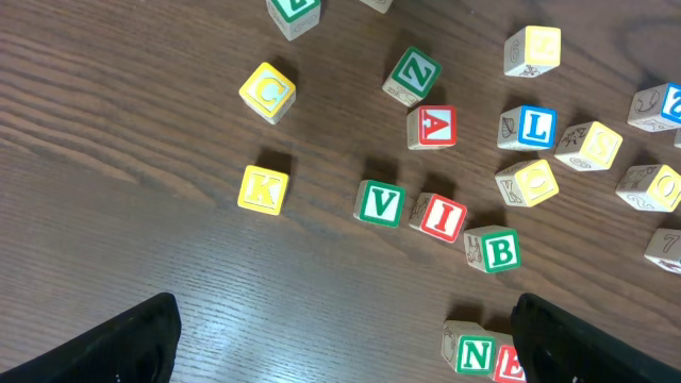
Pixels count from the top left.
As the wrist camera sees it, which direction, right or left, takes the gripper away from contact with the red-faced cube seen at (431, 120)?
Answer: left
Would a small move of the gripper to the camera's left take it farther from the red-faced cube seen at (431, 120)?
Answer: yes
